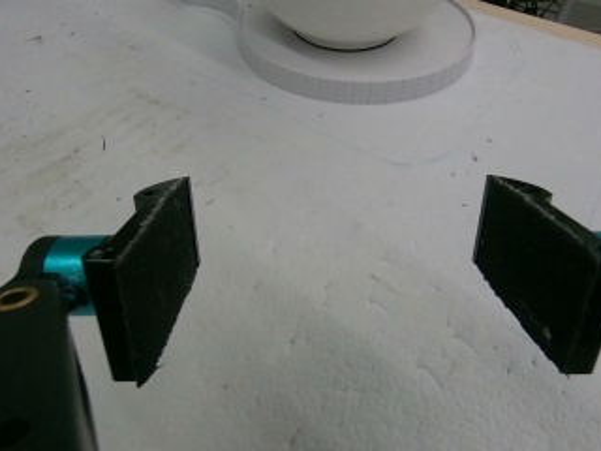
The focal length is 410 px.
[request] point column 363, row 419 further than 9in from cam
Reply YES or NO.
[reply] NO
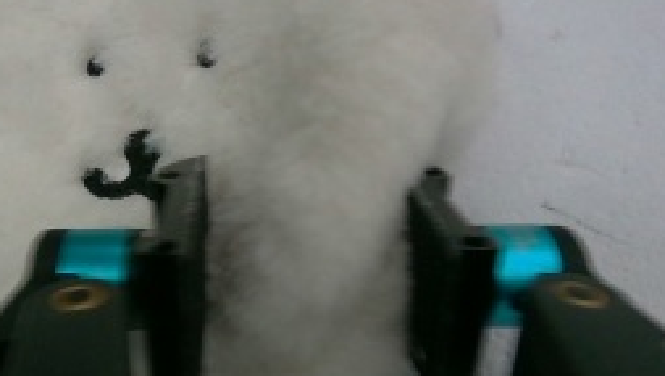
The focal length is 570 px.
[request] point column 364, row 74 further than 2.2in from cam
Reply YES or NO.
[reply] YES
